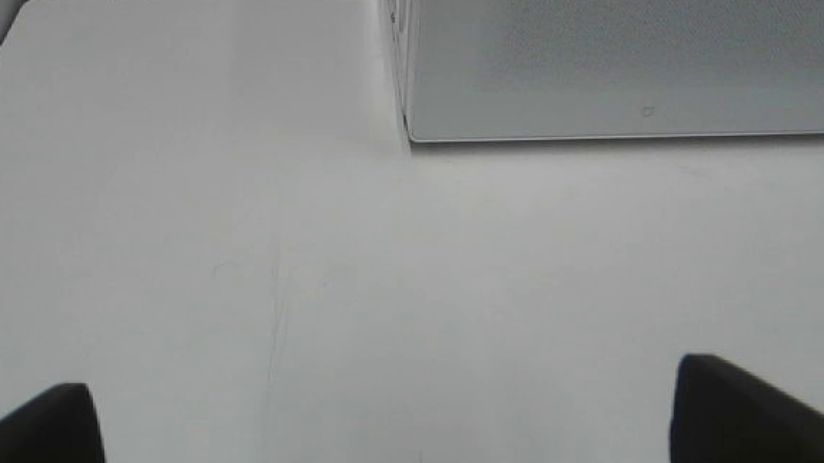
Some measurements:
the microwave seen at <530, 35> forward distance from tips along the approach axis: 0.393 m
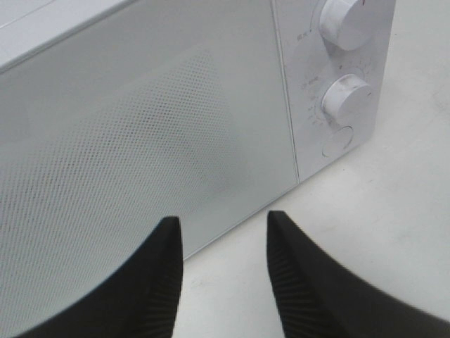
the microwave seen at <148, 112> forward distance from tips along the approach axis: 0.099 m
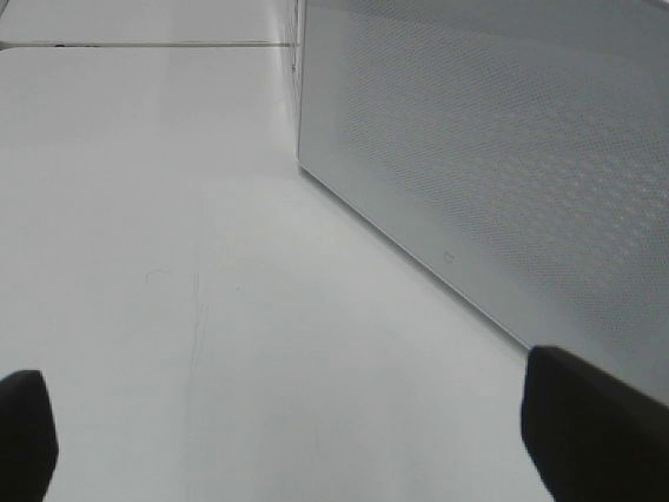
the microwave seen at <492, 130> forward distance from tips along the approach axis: 0.259 m
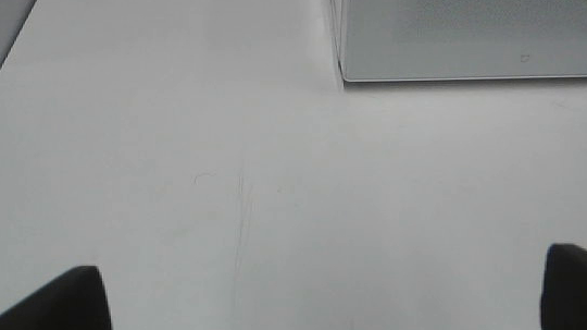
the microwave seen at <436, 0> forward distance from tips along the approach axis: 0.393 m
